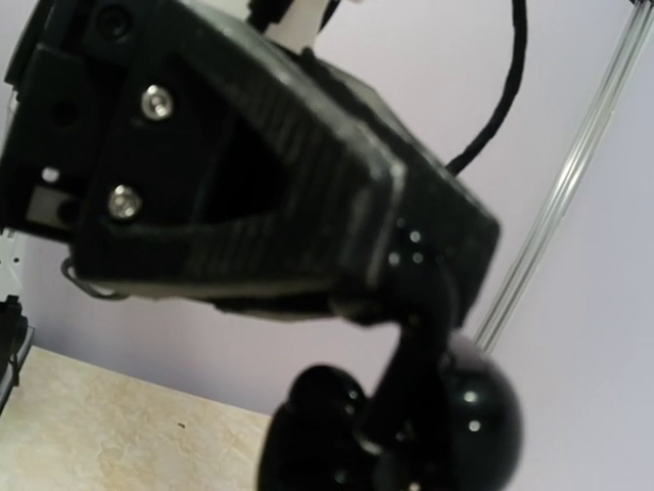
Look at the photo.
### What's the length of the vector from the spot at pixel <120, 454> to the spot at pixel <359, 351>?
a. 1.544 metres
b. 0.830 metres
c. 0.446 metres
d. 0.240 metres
c.

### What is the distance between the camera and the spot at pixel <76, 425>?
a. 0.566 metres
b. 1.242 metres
a.

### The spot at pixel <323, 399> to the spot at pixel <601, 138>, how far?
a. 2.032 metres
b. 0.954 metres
b.

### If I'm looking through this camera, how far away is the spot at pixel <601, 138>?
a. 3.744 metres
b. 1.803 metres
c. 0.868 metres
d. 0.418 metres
c.

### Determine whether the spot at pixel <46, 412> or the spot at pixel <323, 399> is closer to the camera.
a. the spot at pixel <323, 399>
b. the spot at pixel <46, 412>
a.

